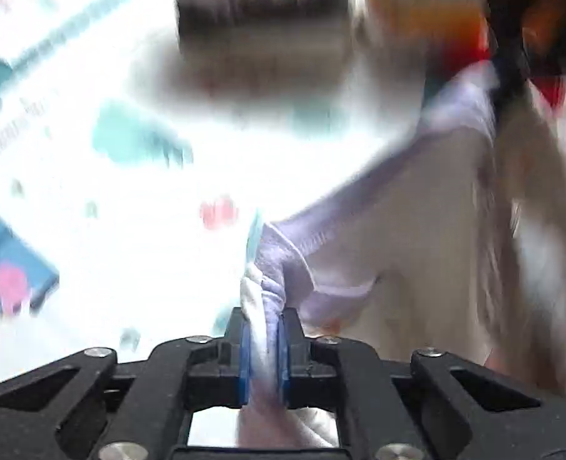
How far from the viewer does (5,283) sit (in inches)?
20.75

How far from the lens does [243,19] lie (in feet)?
2.04

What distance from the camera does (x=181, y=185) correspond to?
2.009ft

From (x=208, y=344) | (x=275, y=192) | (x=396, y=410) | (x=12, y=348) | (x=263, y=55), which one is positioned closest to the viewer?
(x=396, y=410)

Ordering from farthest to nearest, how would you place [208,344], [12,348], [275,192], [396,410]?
[275,192], [12,348], [208,344], [396,410]

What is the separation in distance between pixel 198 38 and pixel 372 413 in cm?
68.7

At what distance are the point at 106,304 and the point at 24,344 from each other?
0.12 metres

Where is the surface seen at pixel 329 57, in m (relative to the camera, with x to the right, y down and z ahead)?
(0.076, -0.275, 0.693)

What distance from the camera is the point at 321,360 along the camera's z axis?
104mm

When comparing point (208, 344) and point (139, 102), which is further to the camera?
point (139, 102)

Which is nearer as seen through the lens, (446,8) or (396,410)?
(396,410)

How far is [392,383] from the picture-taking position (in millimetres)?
85

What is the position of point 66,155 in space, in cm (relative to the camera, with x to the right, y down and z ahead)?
(-33.2, -11.3, 64.0)

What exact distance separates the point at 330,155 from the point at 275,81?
0.18m

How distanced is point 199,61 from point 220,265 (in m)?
0.40

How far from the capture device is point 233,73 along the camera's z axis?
73.4cm

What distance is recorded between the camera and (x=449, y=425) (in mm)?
71

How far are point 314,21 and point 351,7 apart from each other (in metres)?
0.06

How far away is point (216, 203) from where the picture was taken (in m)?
0.60

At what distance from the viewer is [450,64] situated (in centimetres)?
70.1

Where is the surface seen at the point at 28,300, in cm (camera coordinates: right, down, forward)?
(-32.5, 9.4, 51.7)

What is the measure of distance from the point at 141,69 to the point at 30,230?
35.0 centimetres

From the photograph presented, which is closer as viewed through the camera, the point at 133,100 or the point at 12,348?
the point at 12,348
